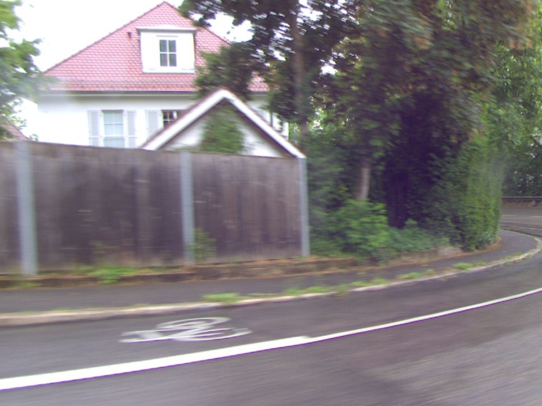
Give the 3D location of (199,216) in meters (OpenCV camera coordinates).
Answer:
(-1.15, 0.20, 9.22)

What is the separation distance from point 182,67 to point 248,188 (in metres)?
15.2

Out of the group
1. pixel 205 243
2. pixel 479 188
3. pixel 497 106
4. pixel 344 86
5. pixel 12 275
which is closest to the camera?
pixel 12 275

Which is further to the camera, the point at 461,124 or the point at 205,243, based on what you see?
the point at 461,124

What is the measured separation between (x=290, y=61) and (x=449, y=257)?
5.45m

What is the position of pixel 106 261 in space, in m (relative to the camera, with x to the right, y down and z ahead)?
(-2.41, 0.83, 8.55)

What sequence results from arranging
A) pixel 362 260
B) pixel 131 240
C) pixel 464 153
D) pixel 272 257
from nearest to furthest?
1. pixel 131 240
2. pixel 272 257
3. pixel 362 260
4. pixel 464 153

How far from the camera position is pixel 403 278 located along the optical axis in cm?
959

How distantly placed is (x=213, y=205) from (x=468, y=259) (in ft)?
18.9

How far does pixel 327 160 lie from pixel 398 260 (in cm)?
265

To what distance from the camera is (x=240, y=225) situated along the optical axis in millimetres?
9745

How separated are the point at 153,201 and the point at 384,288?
12.9 feet

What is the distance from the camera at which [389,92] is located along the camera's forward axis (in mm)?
13404

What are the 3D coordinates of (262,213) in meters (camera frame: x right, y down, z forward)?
(-0.13, 0.17, 9.92)

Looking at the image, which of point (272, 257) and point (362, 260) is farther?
point (362, 260)

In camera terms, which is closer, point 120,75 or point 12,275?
point 12,275

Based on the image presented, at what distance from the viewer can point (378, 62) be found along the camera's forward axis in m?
10.6

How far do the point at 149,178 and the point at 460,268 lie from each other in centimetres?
627

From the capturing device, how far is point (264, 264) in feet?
31.7

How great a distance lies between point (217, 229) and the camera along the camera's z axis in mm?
9450

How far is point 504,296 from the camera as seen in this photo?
319 inches

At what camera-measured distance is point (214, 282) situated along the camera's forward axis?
8612 mm

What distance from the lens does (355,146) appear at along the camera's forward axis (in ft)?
38.5
